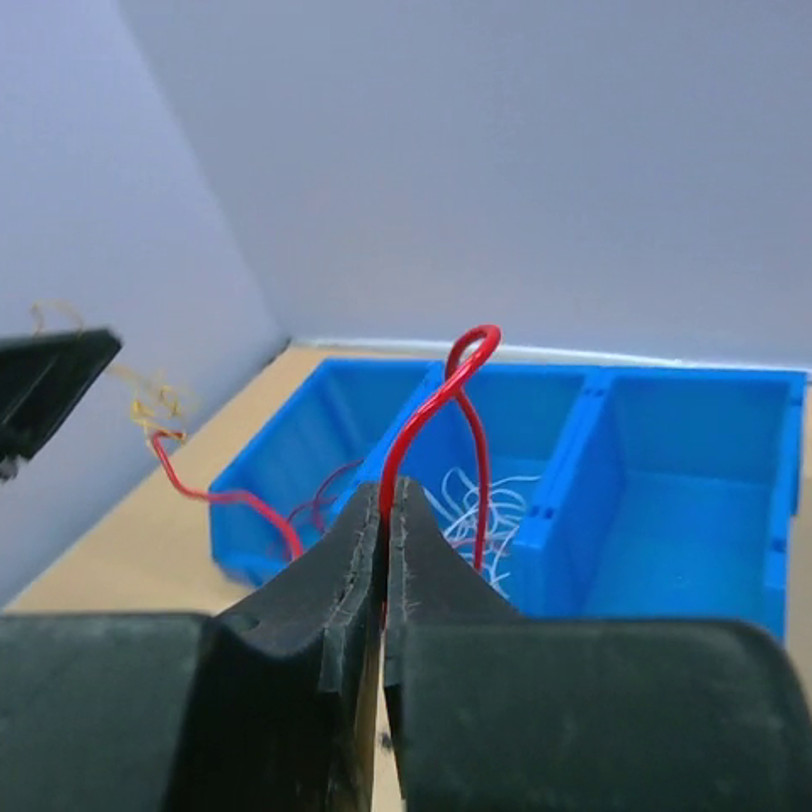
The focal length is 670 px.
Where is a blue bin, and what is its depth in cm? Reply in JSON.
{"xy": [665, 523], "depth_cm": 54.9}
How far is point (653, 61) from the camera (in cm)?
55.6
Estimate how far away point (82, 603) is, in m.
0.697
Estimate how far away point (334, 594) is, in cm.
8.4
